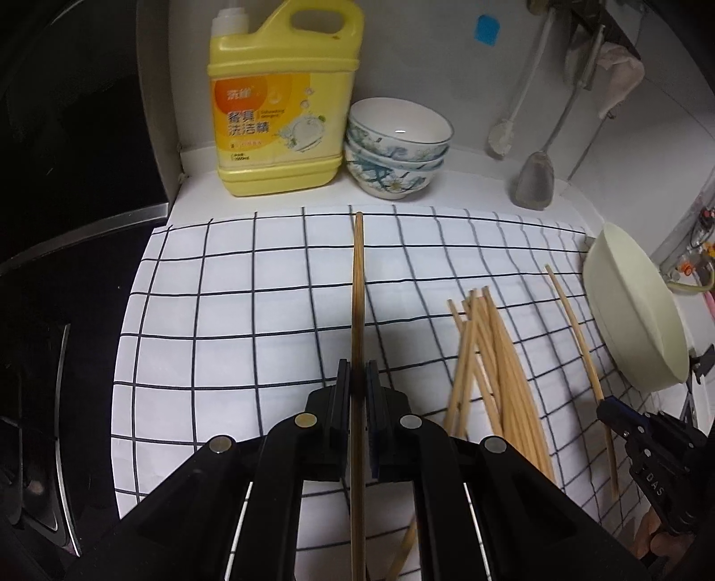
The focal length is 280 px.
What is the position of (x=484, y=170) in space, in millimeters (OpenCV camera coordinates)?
(221, -224, 403)

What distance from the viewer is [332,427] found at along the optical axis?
7.4 cm

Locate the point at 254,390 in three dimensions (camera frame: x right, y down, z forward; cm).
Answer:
(-7.1, 6.4, 17.2)

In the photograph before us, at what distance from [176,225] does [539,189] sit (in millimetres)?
514

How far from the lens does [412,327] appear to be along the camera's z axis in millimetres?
222

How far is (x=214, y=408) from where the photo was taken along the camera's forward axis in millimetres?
158

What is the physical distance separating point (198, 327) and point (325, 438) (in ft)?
0.534

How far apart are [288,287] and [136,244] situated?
191 mm

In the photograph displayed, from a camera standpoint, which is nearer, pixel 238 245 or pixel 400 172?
pixel 238 245

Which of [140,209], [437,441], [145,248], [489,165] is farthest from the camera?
[489,165]

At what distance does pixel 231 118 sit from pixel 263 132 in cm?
3.6

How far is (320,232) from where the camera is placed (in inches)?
9.89

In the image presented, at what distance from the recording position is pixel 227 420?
156 mm

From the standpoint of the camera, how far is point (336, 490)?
0.476 feet

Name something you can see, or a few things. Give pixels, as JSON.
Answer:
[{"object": "darker chopstick", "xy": [358, 286]}]

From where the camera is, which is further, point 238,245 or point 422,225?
point 422,225

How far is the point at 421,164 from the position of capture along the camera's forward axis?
251mm

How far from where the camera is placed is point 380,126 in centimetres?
26.6
